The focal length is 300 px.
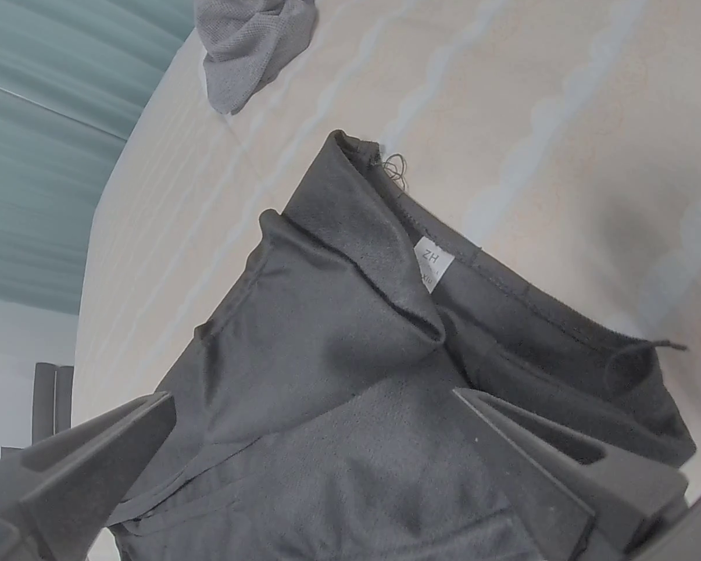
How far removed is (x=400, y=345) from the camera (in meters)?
0.133

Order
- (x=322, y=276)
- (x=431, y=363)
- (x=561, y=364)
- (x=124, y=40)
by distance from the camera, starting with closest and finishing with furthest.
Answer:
(x=561, y=364)
(x=431, y=363)
(x=322, y=276)
(x=124, y=40)

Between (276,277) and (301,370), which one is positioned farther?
(276,277)

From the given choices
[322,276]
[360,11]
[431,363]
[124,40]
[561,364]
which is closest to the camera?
[561,364]

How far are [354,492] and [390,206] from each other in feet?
0.468

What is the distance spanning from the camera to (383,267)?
0.149 meters

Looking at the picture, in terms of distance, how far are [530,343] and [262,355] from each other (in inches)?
6.03

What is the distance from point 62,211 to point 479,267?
2057 mm

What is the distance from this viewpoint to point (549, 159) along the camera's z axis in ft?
0.377

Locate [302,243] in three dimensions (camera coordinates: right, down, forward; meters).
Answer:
(-0.029, -0.023, 0.182)

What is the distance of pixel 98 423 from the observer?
0.057 metres

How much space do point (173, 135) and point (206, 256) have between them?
1.144 feet

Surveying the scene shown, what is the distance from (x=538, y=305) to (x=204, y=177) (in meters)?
0.342

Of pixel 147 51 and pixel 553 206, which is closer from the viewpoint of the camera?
pixel 553 206

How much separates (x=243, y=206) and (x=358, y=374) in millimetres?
179

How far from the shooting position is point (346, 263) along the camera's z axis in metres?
0.161

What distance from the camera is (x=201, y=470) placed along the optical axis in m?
0.203

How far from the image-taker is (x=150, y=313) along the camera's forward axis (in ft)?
1.077

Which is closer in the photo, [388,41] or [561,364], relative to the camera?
[561,364]

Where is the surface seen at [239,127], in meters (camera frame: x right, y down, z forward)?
(-0.118, -0.166, 0.285)

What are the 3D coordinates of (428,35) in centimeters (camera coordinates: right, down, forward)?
(5.9, -16.1, 16.3)

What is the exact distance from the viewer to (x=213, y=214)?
0.279m

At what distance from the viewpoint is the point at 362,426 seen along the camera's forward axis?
13.7cm
